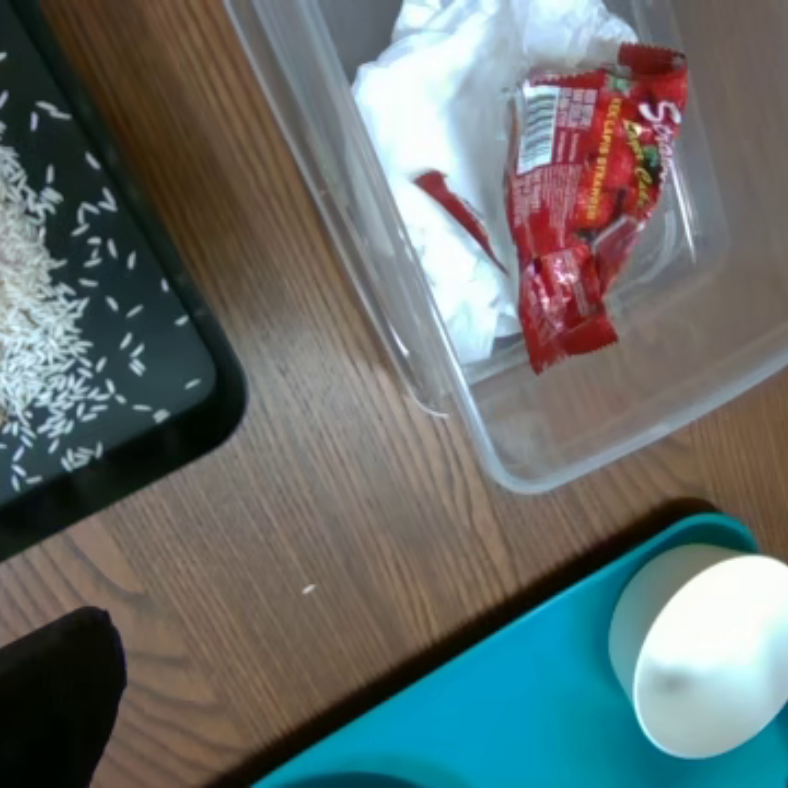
Query: From this vantage point, how far off is the cup? Reply in plain English.
Result: Measured from the camera, the cup is 37.9 cm away.
Query: Where along the depth axis is the small red snack wrapper @ <598, 119>, counting from the camera? Reply in plain English.
Result: The small red snack wrapper @ <598, 119> is at a depth of 26.7 cm.
Query: Is the small red snack wrapper @ <598, 119>'s width under 3.6 cm?
Result: Nope
Query: What is the longest dimension of the small red snack wrapper @ <598, 119>? Reply in plain English.
Result: Lengthwise, the small red snack wrapper @ <598, 119> comes in at around 11.7 cm.
Query: I'm wondering how far the cup @ <714, 616> is from the small red snack wrapper @ <598, 119>. Reply in plain English.
Result: distance from the small red snack wrapper @ <598, 119> to the cup @ <714, 616> is roughly 26.2 cm
